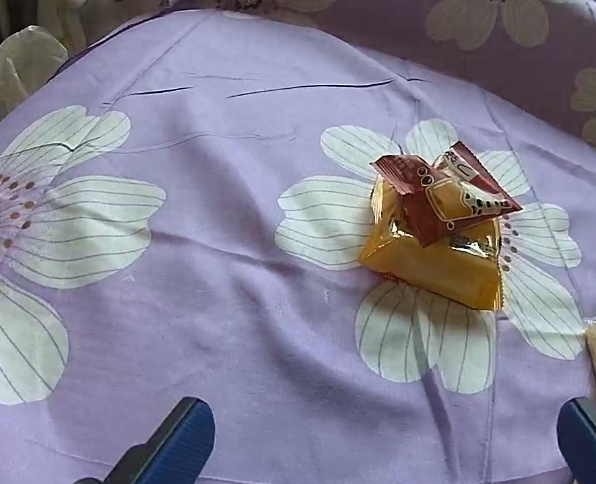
**Which one is closer to the lens, the surface at [434, 266] or the surface at [426, 402], in this image?**
the surface at [426, 402]

**Tell me the distance between the camera and the surface at [357, 122].**
32.6 cm

**If I'm looking through this camera, how far away is the surface at [474, 439]?**
16.4 cm

**how much farther is the surface at [490, 85] compared to the surface at [312, 280]**
25.9 cm

**Quick one: depth of the surface at [58, 242]?**
19.5 cm

**Distance of the surface at [312, 280] relative to the surface at [357, 122]?**
16.7 cm

